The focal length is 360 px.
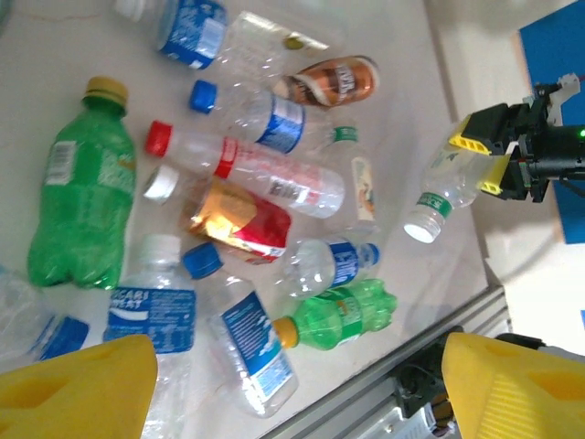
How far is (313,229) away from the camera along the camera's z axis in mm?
443

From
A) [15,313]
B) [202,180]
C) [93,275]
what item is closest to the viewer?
[15,313]

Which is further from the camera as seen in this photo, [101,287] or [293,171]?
[293,171]

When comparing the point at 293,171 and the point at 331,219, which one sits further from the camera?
the point at 331,219

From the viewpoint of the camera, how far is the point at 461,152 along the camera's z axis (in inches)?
17.38

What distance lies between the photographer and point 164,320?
255 mm

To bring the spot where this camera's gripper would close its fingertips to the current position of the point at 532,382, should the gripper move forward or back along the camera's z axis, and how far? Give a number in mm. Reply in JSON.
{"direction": "back", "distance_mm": 28}

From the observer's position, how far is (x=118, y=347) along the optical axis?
8.3 cm

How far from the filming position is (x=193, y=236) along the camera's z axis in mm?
343

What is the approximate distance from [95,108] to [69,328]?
0.532 ft

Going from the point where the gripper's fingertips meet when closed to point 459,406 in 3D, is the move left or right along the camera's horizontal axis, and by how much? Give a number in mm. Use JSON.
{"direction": "right", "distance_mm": 39}

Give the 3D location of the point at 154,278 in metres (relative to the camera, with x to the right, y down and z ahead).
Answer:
(-0.105, 0.045, 0.272)

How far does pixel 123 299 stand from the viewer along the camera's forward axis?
10.03 inches

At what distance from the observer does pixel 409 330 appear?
0.534 meters

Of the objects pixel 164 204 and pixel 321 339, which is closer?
pixel 164 204

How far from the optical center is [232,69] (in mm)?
358

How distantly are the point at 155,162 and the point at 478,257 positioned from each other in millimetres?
637

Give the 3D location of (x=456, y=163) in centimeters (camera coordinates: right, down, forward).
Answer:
(20.2, -6.9, 44.1)

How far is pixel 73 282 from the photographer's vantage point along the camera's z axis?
0.785 feet

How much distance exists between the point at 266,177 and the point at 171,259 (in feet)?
0.386

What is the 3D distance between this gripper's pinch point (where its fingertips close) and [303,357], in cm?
33.4

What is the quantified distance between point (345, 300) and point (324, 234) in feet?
0.293

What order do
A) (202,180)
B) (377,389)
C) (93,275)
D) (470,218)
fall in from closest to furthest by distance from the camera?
(93,275) → (202,180) → (377,389) → (470,218)

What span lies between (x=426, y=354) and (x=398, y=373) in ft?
0.240

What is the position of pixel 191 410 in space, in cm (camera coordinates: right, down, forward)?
(-9.1, 17.1, 31.9)

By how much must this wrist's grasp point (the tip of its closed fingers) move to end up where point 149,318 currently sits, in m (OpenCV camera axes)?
(-0.102, 0.035, 0.158)

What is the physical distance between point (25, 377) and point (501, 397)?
93 mm
